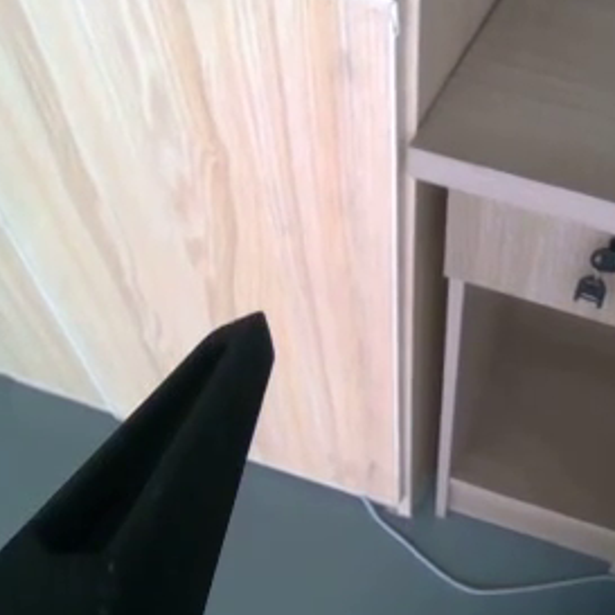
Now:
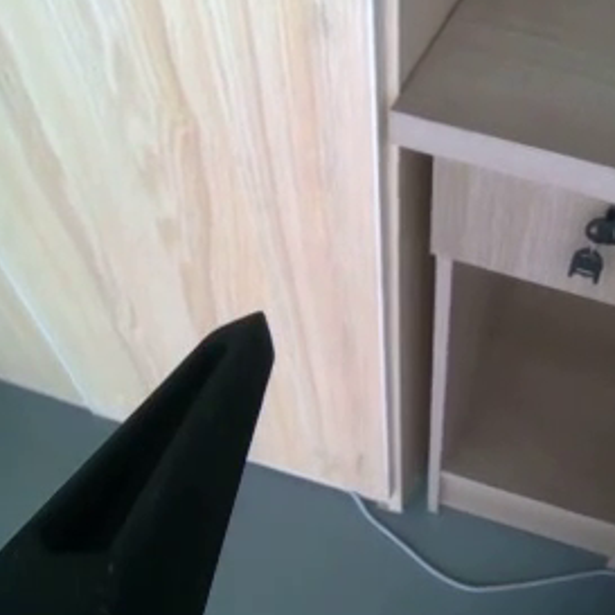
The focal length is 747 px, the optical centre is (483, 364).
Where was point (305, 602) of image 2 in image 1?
[316, 602]
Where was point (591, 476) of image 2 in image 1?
[593, 485]
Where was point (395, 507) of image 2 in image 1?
[404, 512]
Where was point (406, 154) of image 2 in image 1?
[422, 186]
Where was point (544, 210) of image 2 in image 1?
[551, 240]
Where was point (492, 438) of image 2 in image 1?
[500, 448]
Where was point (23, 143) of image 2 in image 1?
[61, 167]
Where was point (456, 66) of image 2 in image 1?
[471, 104]
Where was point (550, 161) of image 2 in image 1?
[558, 197]
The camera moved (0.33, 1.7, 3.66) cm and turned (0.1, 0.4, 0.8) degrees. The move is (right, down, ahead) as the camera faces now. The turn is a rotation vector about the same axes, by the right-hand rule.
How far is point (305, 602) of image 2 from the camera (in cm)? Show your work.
In image 1: (316, 602)
Lens distortion: small
With the camera's turn undone = (316, 602) rotated by (-0.1, -0.4, -0.8) degrees = (314, 606)
Disparity in x = 314 − 305 = 9 px, too small to triangulate
Depth ≈ 100.1 cm
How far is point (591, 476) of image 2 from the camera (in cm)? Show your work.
In image 1: (593, 485)
Lens distortion: small
With the camera's turn undone = (593, 485) rotated by (-0.1, -0.4, -0.8) degrees = (589, 485)
Disparity in y = 485 − 476 = 9 px, too small to triangulate
Depth ≈ 100.8 cm
